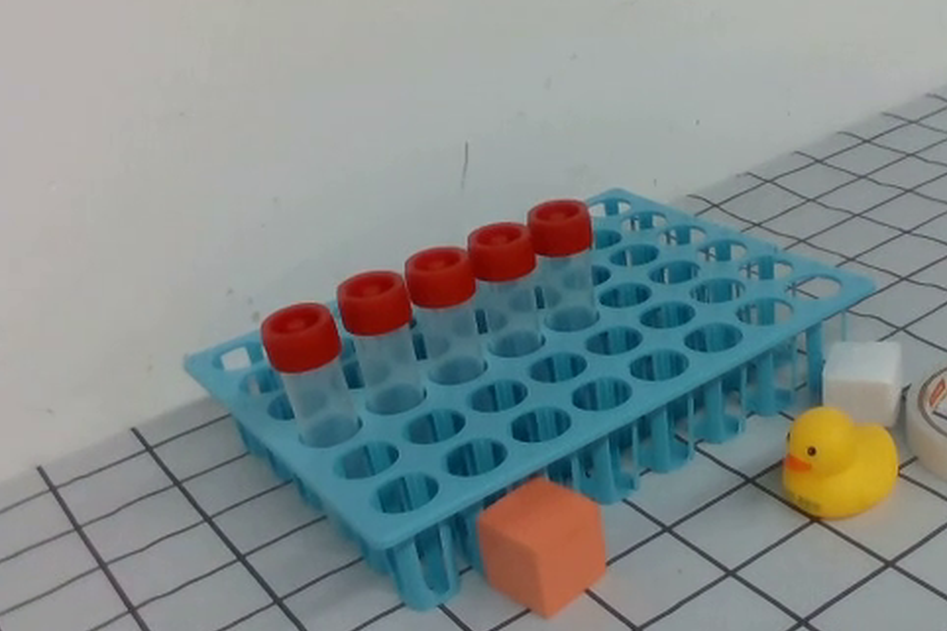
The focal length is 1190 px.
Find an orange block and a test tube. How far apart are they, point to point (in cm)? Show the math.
Orange block: at (541, 539), depth ≈ 44.0 cm
Test tube: at (301, 343), depth ≈ 45.6 cm
Difference across the image ≈ 11.8 cm
Depth difference = 45.6 - 44.0 = 1.6 cm
Distance = √(difference across the image² + depth difference²) = √(11.8² + 1.6²) = 11.9 cm
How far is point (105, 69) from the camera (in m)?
0.55
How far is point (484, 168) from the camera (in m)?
0.70
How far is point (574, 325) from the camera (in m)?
0.55
